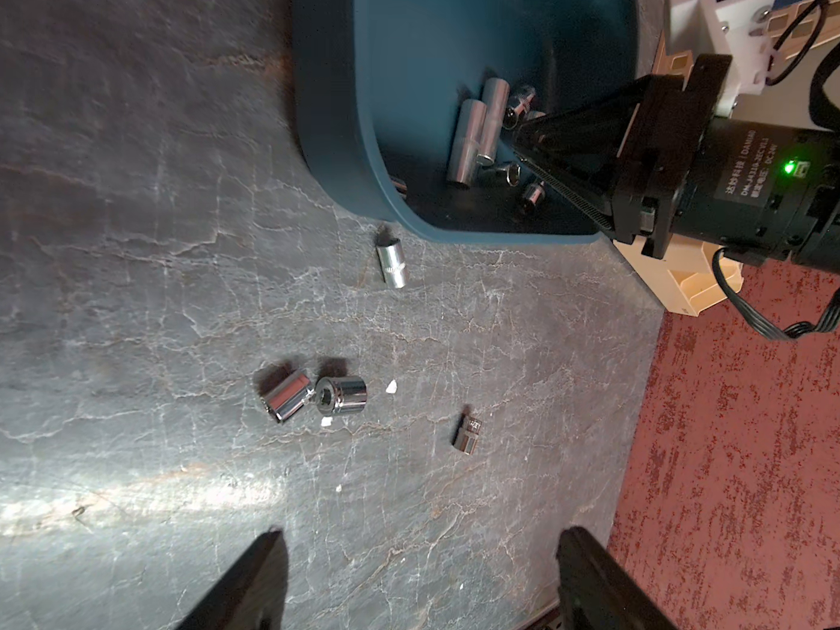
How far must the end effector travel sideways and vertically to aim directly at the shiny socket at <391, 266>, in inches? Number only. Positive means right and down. (-0.7, -0.4)
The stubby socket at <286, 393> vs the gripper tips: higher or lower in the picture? higher
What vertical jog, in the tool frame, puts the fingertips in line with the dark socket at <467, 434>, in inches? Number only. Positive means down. 4.9
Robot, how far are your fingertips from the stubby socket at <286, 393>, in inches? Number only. 4.6
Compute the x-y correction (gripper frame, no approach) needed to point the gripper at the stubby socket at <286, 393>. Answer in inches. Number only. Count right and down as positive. (-2.5, 1.1)
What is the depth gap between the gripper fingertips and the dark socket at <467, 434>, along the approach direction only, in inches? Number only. 7.0
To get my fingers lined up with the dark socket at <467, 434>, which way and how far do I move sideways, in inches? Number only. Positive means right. 1.4
